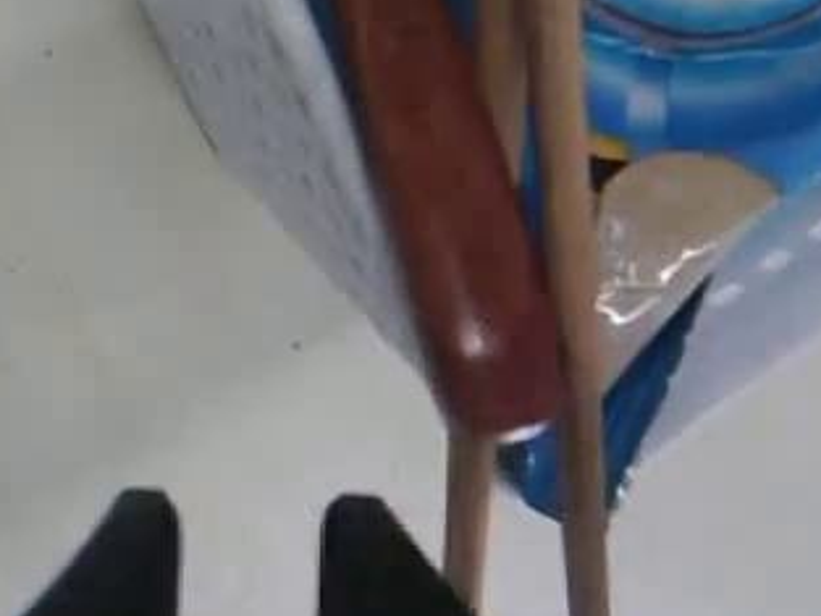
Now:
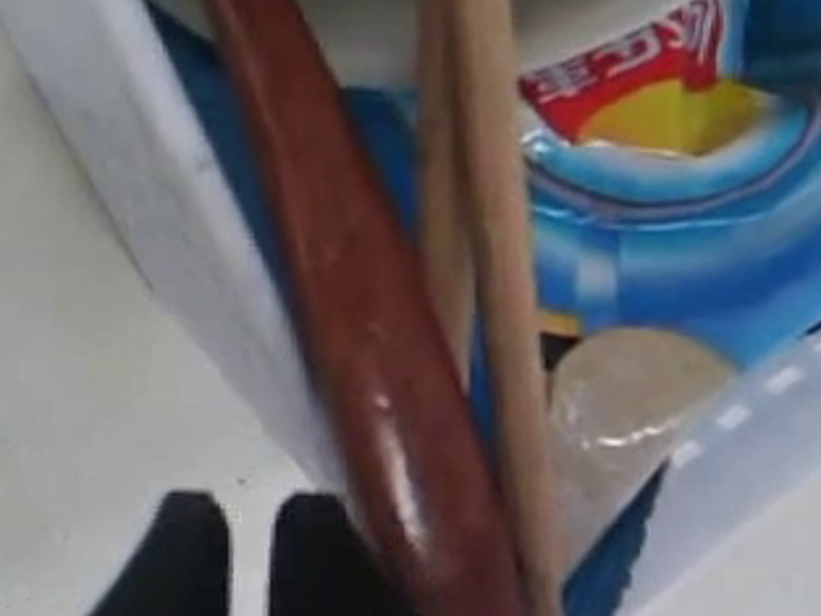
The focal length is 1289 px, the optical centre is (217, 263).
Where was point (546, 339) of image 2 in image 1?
[595, 161]
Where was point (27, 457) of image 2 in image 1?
[89, 308]
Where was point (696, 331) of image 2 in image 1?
[741, 156]
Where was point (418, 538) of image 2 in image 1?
[466, 320]
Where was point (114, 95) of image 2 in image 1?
out of view
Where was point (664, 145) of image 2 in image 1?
out of view
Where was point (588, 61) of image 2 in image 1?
out of view
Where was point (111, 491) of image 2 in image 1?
[168, 347]
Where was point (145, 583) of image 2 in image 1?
on the gripper
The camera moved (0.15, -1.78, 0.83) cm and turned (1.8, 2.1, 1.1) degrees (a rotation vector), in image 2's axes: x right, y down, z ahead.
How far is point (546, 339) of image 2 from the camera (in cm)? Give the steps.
Match in image 1: (595, 161)
Lens distortion: small
Corrected for the turn = (595, 161) rotated by (-1.8, -2.1, -1.1) degrees = (542, 196)
Shift in y = 196 - 339 = -143 px
Pixels from centre = 196 - 263 = -67 px
Depth = (focal length · move down - pixels from centre · move ahead) / shift = (1289 · (-1.78) - (-67) · 0.83) / (-143) = (-2294.42 - (-55.61)) / (-143) = -2238.81 / (-143) = 15.7 cm
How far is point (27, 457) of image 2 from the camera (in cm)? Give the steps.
Match in image 1: (89, 308)
Lens distortion: small
Corrected for the turn = (89, 308) rotated by (-1.8, -2.1, -1.1) degrees = (42, 352)
Shift in y = 352 - 457 = -105 px
Pixels from centre = 352 - 263 = 89 px
Depth = (focal length · move down - pixels from centre · move ahead) / shift = (1289 · (-1.78) - 89 · 0.83) / (-105) = (-2294.42 - 73.87) / (-105) = -2368.29 / (-105) = 22.6 cm
